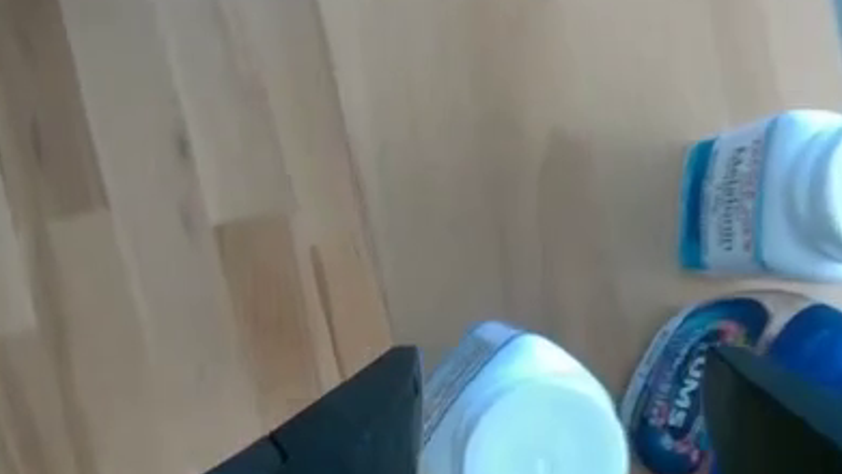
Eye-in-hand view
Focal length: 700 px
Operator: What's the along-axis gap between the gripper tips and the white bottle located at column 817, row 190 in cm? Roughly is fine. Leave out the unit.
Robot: 8
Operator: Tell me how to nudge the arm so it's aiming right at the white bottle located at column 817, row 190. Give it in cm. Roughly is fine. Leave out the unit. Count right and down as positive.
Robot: 7, -1
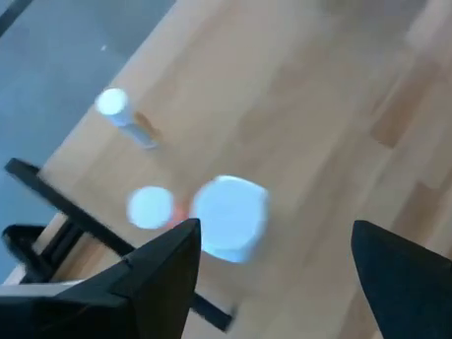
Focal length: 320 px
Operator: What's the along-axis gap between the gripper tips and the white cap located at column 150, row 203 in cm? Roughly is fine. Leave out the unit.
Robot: 8
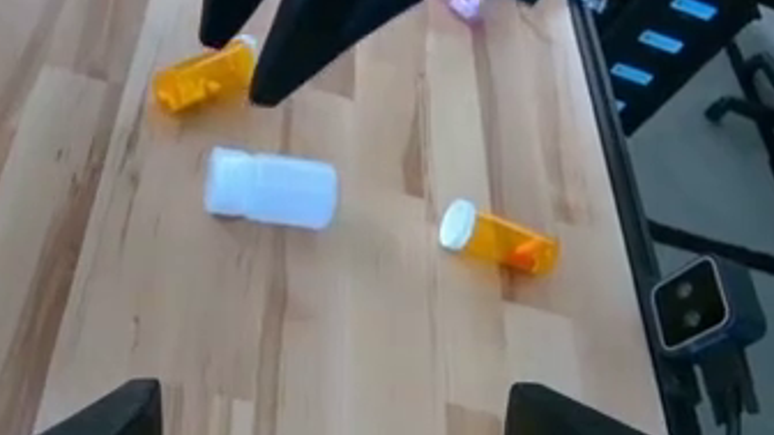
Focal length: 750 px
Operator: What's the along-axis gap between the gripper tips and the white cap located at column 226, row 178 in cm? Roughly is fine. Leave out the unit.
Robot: 26
